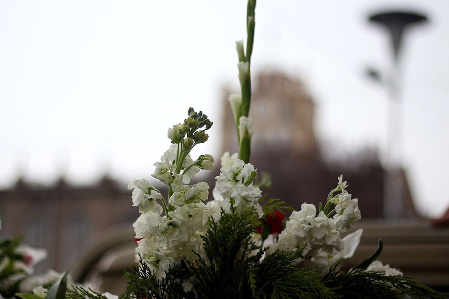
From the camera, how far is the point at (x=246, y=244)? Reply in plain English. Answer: Close to 1.063 meters.
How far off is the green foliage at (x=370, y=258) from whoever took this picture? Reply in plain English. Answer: Close to 1.150 meters.
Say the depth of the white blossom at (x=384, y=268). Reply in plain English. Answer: Maybe 1.171 meters.
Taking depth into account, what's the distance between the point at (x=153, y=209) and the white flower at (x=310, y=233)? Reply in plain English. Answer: Looks like 0.224 meters.
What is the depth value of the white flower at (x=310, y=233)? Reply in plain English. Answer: Roughly 1.076 meters.
